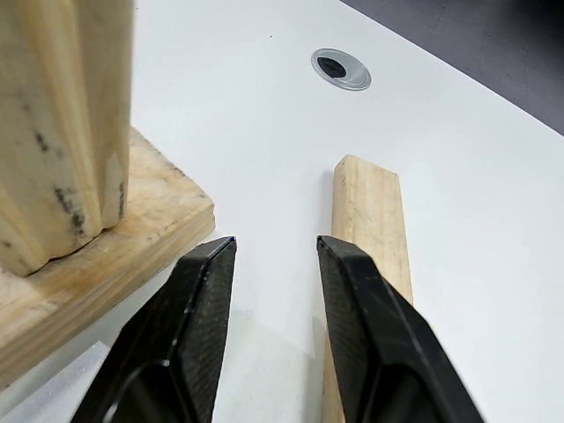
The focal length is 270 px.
(1) Does the point at (350, 202) lie beyond 2.4 in of the camera? Yes or no?
Solution: yes
(2) When you look at this picture and think about how far things are from the camera, which would you say is nearer, the point at (217, 260) or the point at (347, 171)?
Solution: point at (217, 260)
(3) Find the distance between the point at (217, 260) and the point at (347, 171). Report lengths in inches. Just the number.
Solution: 4
(4) What is the Euclidean distance between the point at (152, 306) and the point at (350, 202) in inches? Just the number.
Solution: 5
